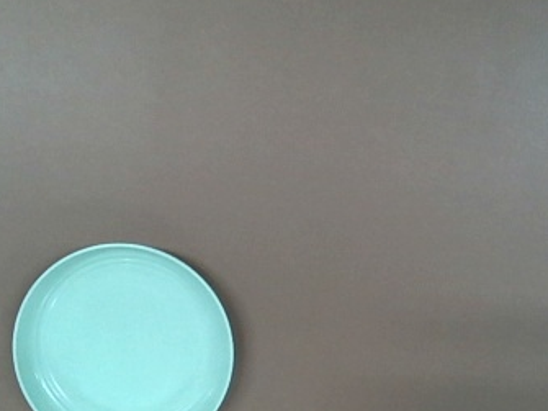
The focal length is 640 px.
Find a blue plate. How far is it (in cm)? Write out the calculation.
Pixel: (123, 351)
Edge pixels: (13, 350), (233, 350)
Size in pixels = 233 - 13 = 220 px
Actual size ~ 19.8 cm
Depth = focal length * actual size / size in pixels = 640 * 19.8 / 220 = 57.6 cm
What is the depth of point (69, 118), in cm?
56.5
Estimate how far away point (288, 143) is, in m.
0.566
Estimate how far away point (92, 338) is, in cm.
58.5
